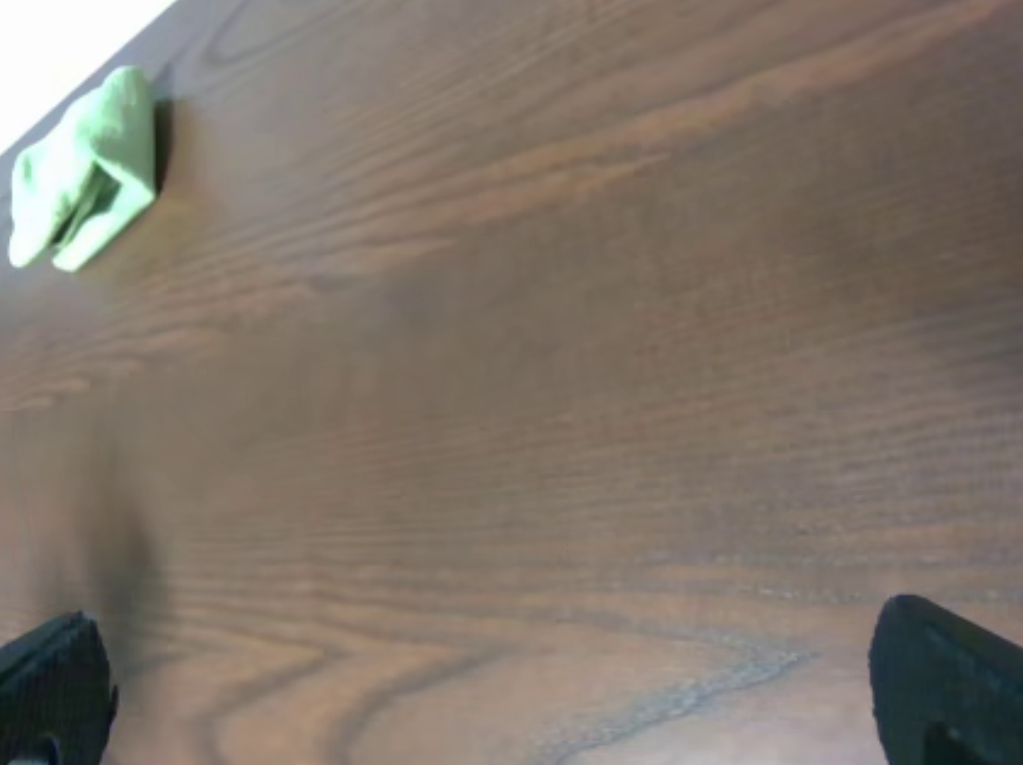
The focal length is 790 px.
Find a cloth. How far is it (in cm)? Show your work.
Location: (86, 171)
Edge pixels: (48, 137), (127, 223)
Apparent size = sqrt((127 - 48)^2 + (223 - 137)^2) = 117 px
True size: about 8.1 cm
Distance from the camera = focal length * true size / apparent size = 790 * 8.1 / 117 = 54.7 cm
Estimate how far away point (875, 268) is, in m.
0.237
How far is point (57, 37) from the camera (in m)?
0.731
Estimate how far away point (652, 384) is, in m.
0.275
